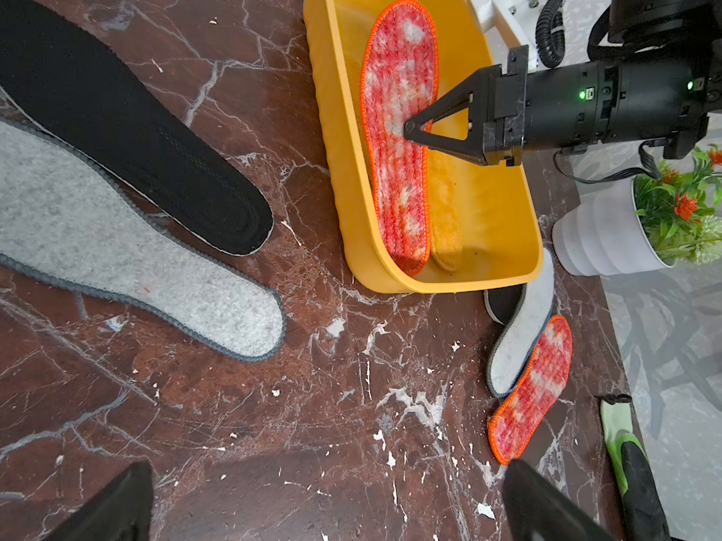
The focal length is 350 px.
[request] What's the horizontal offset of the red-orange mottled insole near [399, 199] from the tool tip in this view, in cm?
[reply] Should be 6.9 cm to the right.
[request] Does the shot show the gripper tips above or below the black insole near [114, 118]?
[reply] The gripper tips appear below the black insole near [114, 118] in the shot.
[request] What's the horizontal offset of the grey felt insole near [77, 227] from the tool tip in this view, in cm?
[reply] Should be 16.5 cm to the left.
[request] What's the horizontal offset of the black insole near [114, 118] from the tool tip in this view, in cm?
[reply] Should be 15.7 cm to the left.
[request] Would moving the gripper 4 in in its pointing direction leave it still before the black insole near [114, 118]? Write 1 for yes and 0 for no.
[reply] 1
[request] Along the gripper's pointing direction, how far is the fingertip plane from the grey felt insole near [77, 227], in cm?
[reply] I'd say 15.6 cm.
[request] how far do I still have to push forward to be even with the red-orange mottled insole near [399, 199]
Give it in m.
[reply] It's 0.280 m.
